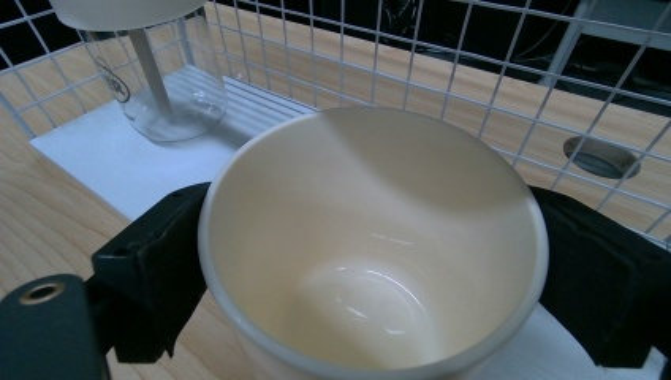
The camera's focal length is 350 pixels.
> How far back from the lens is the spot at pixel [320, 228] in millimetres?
132 millimeters
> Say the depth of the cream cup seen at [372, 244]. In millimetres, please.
139 millimeters
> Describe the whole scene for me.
A cream-colored cup sits between two black gripper fingers, seen from above and looking empty inside. Behind it on the left is a clear glass container with a white top, standing on a white surface. The wooden tabletop has a white wire grid across it, with a round hole in the wood beyond the grid on the right.
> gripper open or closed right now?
Open, around the cup
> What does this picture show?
A wrist-camera view of a cream cup between black gripper fingers, with a clear glass container and a white wire grid behind it on a wooden table.
